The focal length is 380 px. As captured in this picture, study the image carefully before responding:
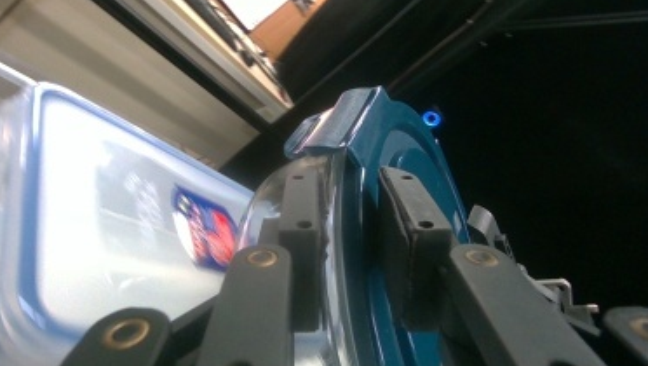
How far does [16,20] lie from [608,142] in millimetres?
1780

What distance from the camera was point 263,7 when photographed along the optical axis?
1.58 metres

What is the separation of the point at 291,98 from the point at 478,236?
65.93 inches

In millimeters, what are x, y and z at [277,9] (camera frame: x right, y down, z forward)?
(-199, -744, 1601)

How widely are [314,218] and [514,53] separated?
4.802 ft

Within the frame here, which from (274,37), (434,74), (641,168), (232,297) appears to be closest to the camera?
(232,297)

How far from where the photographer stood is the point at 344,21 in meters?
1.77

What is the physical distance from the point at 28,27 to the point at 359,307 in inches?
55.17

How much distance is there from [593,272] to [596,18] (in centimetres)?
78.0

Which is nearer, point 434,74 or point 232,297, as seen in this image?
point 232,297

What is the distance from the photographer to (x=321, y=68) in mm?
1786

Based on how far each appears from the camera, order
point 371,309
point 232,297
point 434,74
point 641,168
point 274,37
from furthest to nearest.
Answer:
point 274,37, point 434,74, point 641,168, point 371,309, point 232,297

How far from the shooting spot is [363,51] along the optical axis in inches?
49.59

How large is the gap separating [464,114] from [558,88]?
0.30 metres

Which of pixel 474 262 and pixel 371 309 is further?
pixel 371 309

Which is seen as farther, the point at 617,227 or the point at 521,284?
the point at 617,227

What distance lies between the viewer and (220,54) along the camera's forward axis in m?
1.37

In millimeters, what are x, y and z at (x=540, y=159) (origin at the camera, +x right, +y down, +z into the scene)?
(698, -76, 1230)

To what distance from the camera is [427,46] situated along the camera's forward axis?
1.30 m

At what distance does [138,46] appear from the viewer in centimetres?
126.0

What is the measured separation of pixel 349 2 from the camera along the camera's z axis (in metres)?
1.77

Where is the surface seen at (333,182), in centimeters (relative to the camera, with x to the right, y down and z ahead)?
(0.2, 0.0, 10.3)

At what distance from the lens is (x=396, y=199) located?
9.1cm
